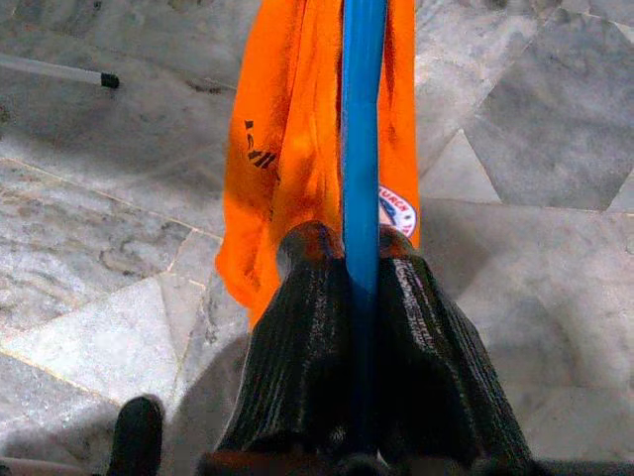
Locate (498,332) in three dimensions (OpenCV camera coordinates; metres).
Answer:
(0.312, 0.166, 0.682)

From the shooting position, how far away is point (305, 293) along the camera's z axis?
6.6cm

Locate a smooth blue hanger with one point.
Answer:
[361, 129]

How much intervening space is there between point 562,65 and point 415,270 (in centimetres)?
99.7

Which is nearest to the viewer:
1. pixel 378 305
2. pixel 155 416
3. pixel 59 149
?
pixel 378 305

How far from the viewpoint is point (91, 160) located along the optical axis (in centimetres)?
76.6

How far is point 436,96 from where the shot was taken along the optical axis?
81.8 centimetres

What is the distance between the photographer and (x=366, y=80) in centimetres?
7.4

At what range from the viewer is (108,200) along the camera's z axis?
73.6 cm

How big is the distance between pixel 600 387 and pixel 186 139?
0.85 metres

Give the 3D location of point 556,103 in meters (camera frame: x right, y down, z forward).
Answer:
(0.495, -0.270, 0.821)

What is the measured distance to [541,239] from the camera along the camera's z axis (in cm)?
73.5

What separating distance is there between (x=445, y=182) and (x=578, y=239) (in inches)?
10.35

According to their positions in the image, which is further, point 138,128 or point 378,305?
point 138,128

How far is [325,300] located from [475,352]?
0.079 ft

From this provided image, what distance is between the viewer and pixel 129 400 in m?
0.62

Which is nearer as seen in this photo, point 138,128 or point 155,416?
point 155,416

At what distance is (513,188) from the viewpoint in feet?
2.50
